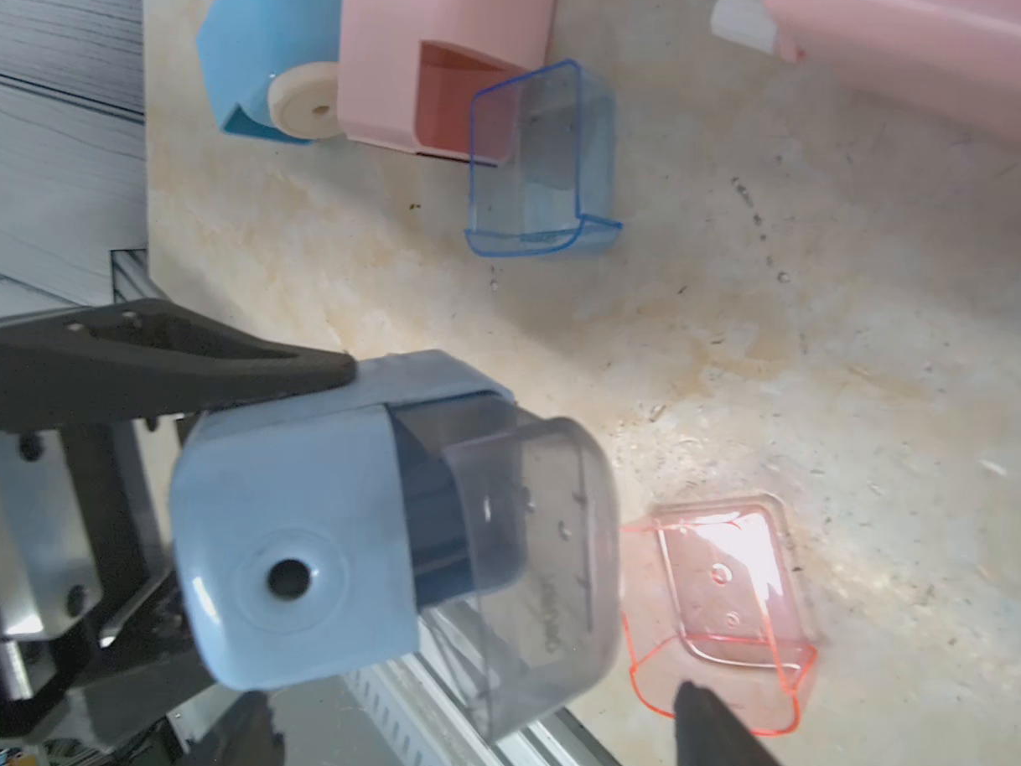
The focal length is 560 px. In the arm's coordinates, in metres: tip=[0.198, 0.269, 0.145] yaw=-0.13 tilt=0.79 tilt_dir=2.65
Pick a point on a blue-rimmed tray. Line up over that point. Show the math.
Blue-rimmed tray: pixel (540, 159)
Spot straight below the gripper: (757, 481)
Gap right in the picture ≈ -0.089 m
Gap up in the picture ≈ 0.103 m
Picture right, in the arm's axes = (cos(yaw), sin(yaw)) = (cos(-0.13), sin(-0.13)) = (0.992, -0.130)
Picture up, in the arm's axes = (-sin(yaw), cos(yaw)) = (0.130, 0.992)
Move = gap right × picture right + gap up × picture up = -0.089 × (0.992, -0.130) + 0.103 × (0.130, 0.992) = (-0.075, 0.114) m
Target = tip + move = (0.198, 0.269) + (-0.075, 0.114) = (0.123, 0.383) m
Distance to move = √((-0.075)² + 0.114²) = 0.136 m
Already lined up (within 0.02 m)? 0.136 ≥ 0.02, so no
